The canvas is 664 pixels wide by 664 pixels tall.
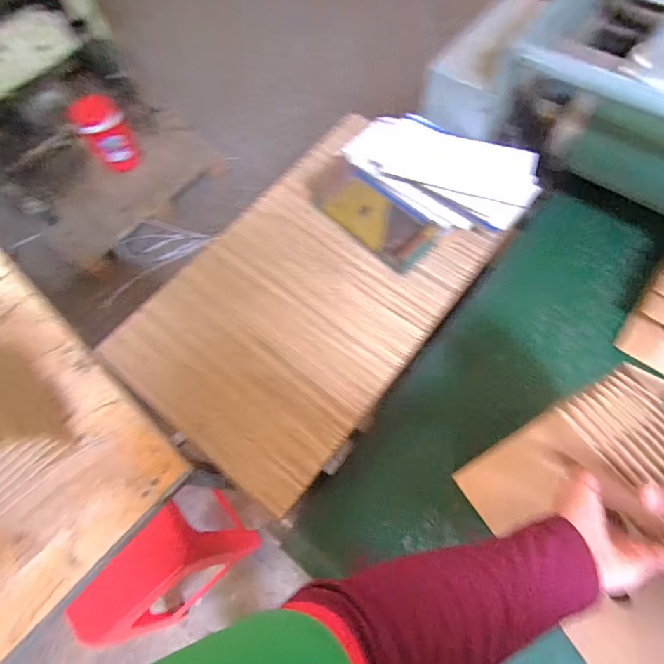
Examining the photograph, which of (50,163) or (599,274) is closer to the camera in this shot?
(599,274)

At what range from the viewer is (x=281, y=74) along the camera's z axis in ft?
6.323

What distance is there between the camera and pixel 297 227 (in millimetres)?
759

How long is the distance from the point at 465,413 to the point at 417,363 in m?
0.116

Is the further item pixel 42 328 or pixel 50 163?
pixel 50 163

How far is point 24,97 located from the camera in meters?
1.548

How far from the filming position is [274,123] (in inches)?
78.54

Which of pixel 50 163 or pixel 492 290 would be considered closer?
pixel 492 290

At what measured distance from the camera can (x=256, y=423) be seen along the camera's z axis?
24.28 inches

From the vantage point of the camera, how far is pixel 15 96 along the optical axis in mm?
1507

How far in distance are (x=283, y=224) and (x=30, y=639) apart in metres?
0.714

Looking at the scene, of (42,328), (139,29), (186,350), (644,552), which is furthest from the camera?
(139,29)

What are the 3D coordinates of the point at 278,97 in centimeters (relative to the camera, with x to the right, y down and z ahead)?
(-26.4, -115.5, 196.2)

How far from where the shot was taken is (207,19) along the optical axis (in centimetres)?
174.3

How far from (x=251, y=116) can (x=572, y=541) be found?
7.112 ft

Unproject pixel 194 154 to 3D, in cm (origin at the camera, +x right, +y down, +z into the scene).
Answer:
(-63.1, -81.5, 183.5)

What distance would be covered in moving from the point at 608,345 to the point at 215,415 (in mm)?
675

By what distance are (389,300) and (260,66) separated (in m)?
1.783

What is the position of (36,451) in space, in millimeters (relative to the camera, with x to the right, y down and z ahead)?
(-387, 157, 522)

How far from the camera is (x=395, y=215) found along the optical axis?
0.724 m

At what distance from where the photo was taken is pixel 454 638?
277 millimetres

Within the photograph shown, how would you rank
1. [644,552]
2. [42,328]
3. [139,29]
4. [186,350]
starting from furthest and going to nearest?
[139,29] > [42,328] > [186,350] > [644,552]

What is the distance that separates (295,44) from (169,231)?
105.6 cm
